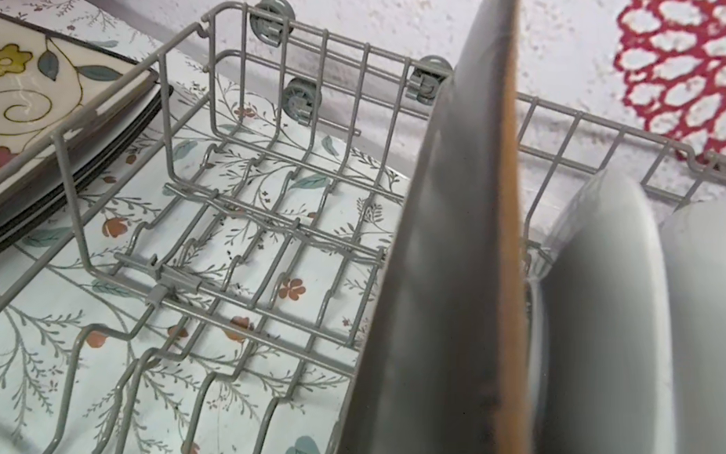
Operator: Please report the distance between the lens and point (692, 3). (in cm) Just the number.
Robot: 30.6
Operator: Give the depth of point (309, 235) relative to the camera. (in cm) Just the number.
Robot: 35.0
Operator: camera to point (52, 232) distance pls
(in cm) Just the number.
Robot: 32.0
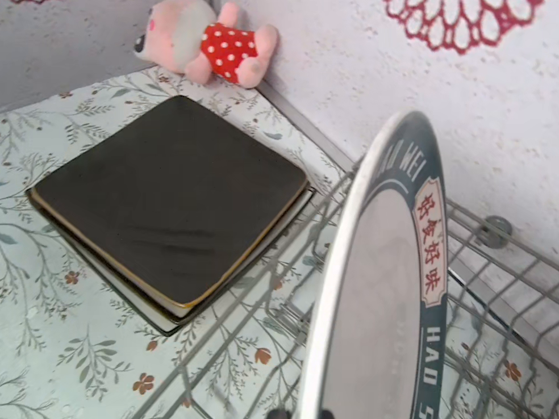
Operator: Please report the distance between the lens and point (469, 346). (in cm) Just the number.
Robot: 38.1
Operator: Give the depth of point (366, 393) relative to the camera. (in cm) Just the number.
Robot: 14.8
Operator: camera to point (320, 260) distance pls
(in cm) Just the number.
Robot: 42.5
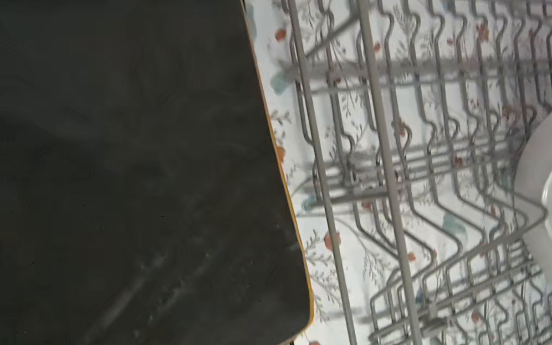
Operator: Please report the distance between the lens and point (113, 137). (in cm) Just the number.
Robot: 17.0
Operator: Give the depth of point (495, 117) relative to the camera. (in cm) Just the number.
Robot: 36.1
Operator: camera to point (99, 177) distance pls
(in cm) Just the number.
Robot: 16.5
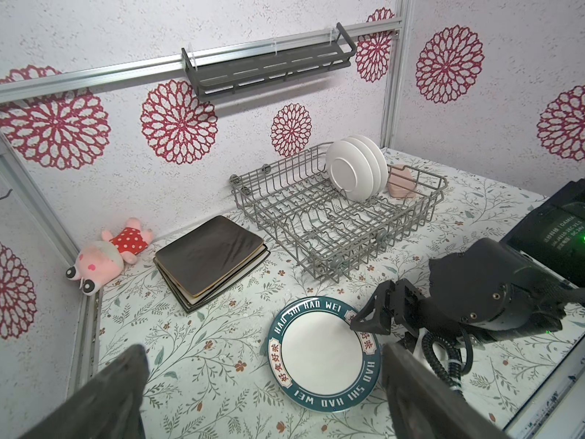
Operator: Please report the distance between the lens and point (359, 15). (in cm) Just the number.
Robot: 82.3
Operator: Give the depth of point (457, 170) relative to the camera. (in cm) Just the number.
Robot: 87.6
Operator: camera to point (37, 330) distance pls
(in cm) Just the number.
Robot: 41.3
